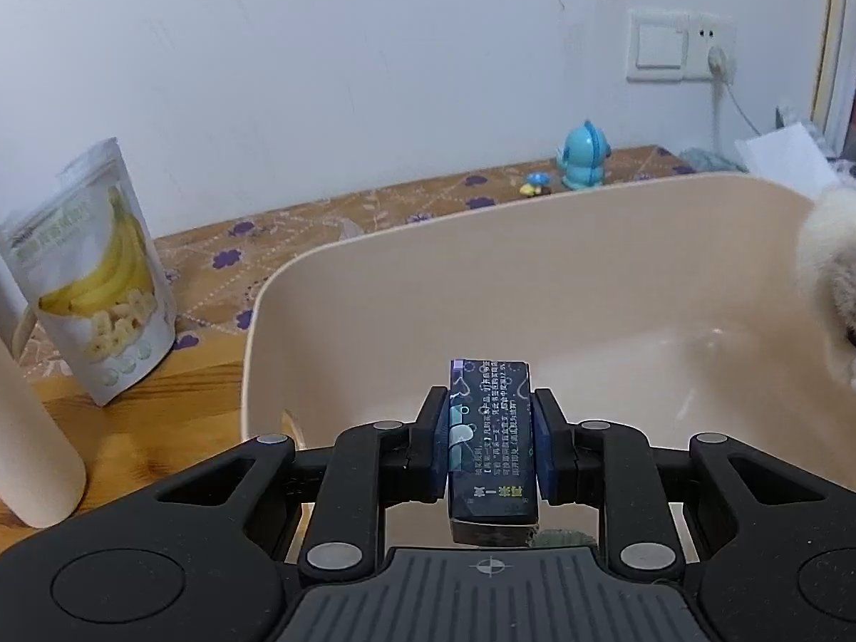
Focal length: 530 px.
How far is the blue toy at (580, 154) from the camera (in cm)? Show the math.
Physical size ≈ 4.4 cm
Opposite edges: (561, 149), (604, 161)
Size in pixels = √((604 − 561)² + (161 − 149)²) = 45 px
Distance = focal length × physical size ÷ size in pixels = 530 × 4.4 ÷ 45 = 51.8 cm
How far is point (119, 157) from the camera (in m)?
0.306
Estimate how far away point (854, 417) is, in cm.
23.9
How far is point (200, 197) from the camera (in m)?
0.482
